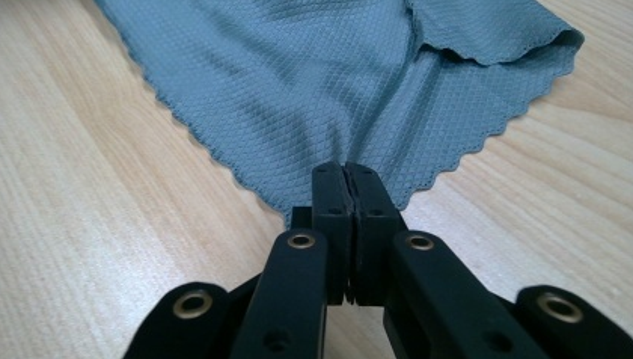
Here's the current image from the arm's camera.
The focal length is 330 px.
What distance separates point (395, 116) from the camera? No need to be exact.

0.12 metres

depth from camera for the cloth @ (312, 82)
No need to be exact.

0.13 metres

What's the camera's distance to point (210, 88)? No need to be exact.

0.14 metres

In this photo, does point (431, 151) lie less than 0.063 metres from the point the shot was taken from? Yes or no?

no

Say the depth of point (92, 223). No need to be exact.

0.12 metres

